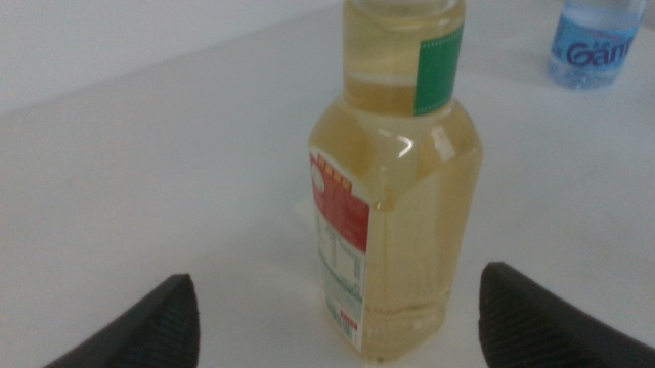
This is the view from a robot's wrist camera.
end effector line-up move for the bottle at x=599, y=21:
right 0.23m, up 0.05m
the bottle at x=599, y=21 forward separation from the jaw tips along the tool axis:
0.31m
